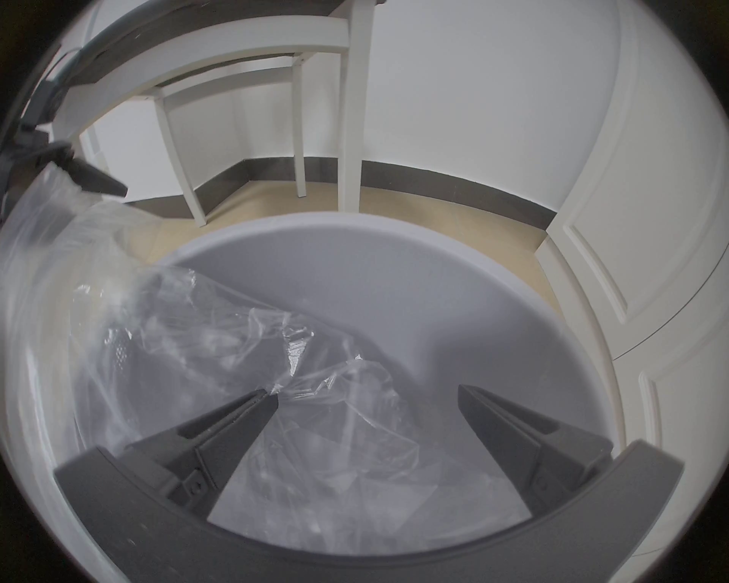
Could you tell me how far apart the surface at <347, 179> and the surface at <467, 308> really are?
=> 9 inches
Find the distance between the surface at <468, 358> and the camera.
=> 4 inches
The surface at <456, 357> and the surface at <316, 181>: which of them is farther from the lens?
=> the surface at <316, 181>
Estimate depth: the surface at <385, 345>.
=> 5 inches
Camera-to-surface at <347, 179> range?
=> 10 inches
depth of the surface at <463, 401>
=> 3 inches
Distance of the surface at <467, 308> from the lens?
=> 3 inches
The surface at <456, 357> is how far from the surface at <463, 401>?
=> 1 inch
